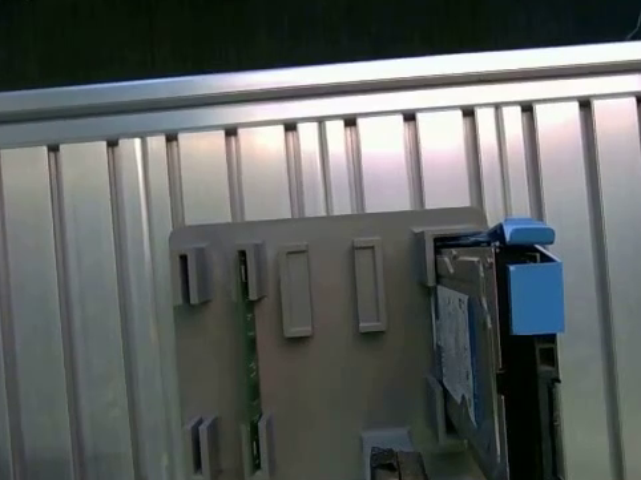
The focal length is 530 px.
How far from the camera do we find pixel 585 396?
1.101 ft

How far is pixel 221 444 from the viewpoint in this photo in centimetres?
34.3

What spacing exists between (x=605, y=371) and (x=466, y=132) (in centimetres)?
18.6

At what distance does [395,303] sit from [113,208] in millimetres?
195

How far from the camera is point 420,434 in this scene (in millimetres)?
335

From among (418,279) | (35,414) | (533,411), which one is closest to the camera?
(533,411)

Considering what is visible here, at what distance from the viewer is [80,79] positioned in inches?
48.53

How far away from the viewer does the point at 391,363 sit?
336 millimetres

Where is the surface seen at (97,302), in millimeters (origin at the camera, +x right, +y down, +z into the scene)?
(-146, 41, 356)

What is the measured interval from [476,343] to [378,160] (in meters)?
0.163

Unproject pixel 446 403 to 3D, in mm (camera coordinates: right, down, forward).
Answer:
(74, 96, 302)

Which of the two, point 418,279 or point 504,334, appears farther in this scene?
point 418,279

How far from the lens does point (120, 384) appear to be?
35.5 cm

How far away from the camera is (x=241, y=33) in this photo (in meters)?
1.213

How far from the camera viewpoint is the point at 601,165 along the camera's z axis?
33.9 centimetres

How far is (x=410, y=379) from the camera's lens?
335mm

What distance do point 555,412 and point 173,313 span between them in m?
0.246

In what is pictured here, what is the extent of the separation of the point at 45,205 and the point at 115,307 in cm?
8.1

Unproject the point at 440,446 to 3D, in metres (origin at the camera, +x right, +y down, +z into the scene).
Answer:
(0.078, 0.134, 0.333)

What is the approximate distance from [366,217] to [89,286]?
187 millimetres

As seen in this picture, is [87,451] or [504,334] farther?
[87,451]

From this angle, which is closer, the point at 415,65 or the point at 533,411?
the point at 533,411

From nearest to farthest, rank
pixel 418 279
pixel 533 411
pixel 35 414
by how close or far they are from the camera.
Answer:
pixel 533 411
pixel 418 279
pixel 35 414
